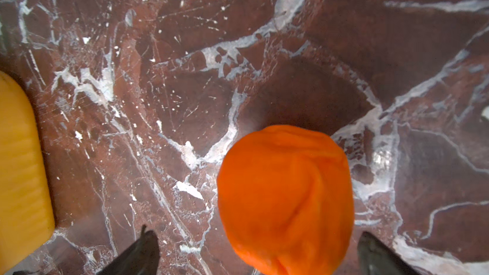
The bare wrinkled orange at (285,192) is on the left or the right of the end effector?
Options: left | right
right

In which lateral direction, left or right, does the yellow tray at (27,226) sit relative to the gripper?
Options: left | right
left

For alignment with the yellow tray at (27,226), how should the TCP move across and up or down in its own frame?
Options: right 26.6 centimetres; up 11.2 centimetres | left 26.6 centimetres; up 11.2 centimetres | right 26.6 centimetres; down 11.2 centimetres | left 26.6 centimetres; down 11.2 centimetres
left 26.6 centimetres; down 11.2 centimetres

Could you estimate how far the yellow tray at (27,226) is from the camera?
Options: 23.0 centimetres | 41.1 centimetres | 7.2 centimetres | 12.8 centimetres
23.0 centimetres

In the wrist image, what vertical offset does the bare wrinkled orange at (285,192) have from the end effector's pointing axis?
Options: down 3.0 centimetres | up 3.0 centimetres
up 3.0 centimetres

